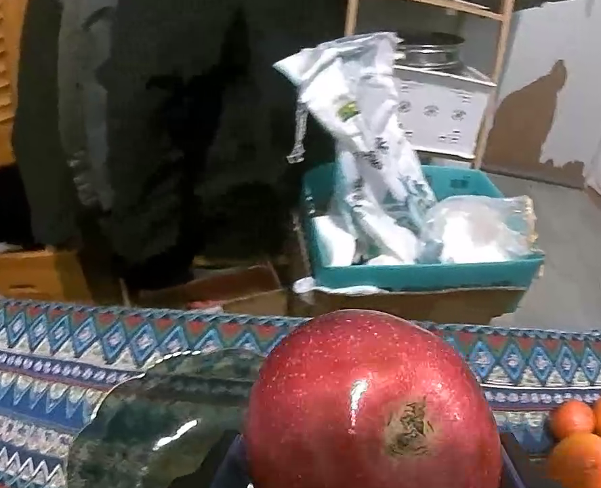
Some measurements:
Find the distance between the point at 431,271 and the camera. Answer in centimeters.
Estimated at 53.9 cm.
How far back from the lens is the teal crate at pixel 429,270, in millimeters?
It's roughly 537 mm from the lens.
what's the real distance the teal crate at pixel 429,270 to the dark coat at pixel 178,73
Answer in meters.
Just about 0.417 m.
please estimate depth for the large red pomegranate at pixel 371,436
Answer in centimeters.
7.4 cm from the camera.
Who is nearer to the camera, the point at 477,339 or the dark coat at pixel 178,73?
The point at 477,339 is in front.
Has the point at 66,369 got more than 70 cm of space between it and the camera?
No.
